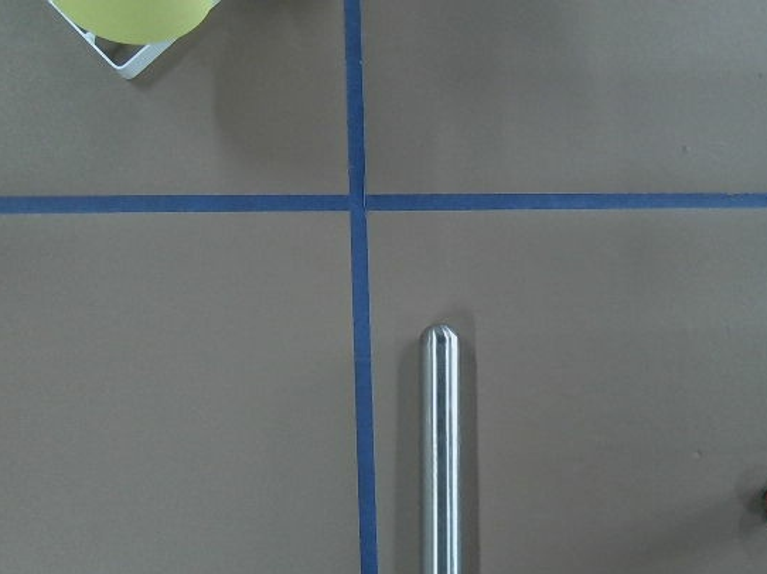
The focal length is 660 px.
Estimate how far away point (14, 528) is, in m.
0.361
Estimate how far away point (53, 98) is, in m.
0.368
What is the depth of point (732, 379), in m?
0.412
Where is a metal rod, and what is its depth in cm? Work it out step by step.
Pixel: (440, 502)
Edges: (422, 479), (457, 479)
Apparent size = 457 - 422 = 35 px
Actual size ≈ 2.0 cm
Distance = focal length * actual size / apparent size = 660 * 2.0 / 35 = 37.7 cm
